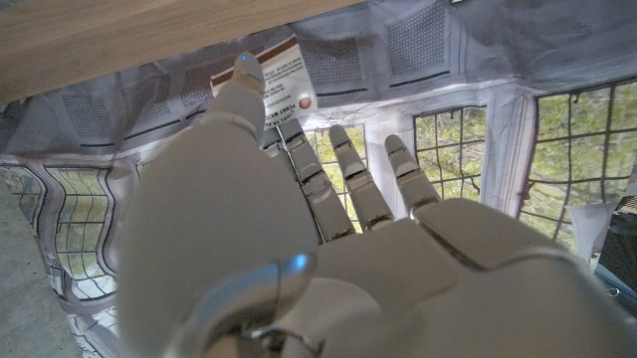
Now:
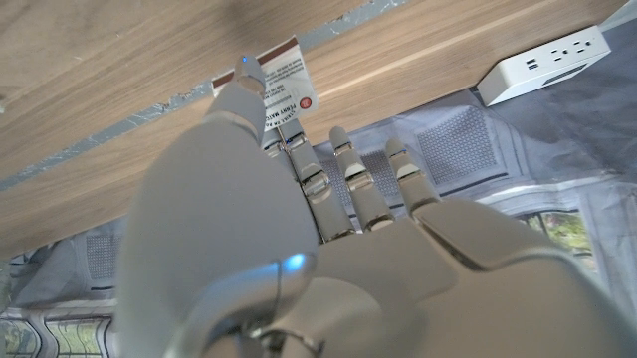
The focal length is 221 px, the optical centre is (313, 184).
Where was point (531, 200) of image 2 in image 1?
[460, 96]
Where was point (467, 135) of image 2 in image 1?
[428, 31]
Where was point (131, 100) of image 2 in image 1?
out of view
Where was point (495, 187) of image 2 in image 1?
[437, 83]
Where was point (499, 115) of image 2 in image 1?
[457, 13]
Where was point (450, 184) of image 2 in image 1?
[404, 77]
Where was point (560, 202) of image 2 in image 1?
[477, 99]
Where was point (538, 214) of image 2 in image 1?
[461, 108]
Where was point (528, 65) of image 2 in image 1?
out of view
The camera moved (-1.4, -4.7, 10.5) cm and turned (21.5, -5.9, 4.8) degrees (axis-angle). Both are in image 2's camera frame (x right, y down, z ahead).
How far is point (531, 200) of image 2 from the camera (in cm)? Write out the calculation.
In image 1: (460, 96)
Lens distortion: small, but non-square pixels can throw off triangulation
Depth ≈ 38.4 cm
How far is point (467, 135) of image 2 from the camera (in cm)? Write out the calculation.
In image 1: (428, 31)
Lens distortion: small, but non-square pixels can throw off triangulation
Depth ≈ 41.5 cm
